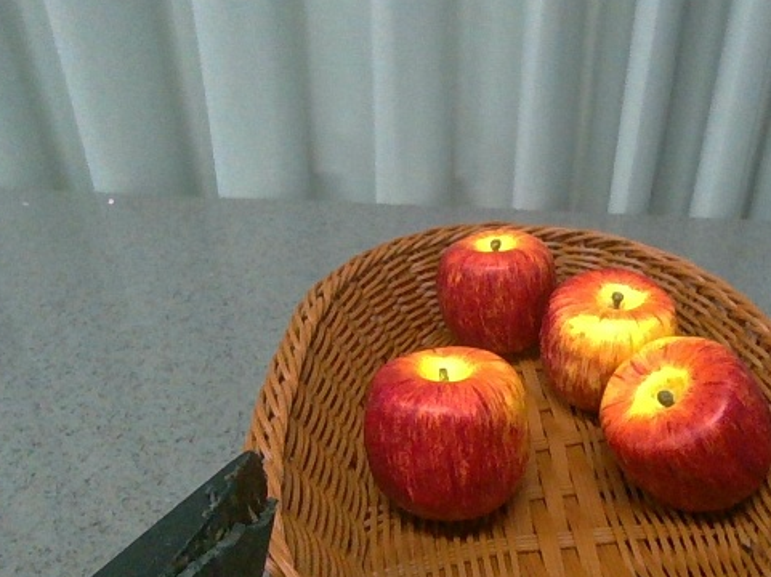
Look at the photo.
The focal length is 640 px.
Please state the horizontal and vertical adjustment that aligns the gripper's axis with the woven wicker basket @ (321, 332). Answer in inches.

3.1 in to the left, then 3.7 in down

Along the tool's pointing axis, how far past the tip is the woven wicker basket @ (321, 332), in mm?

198 mm

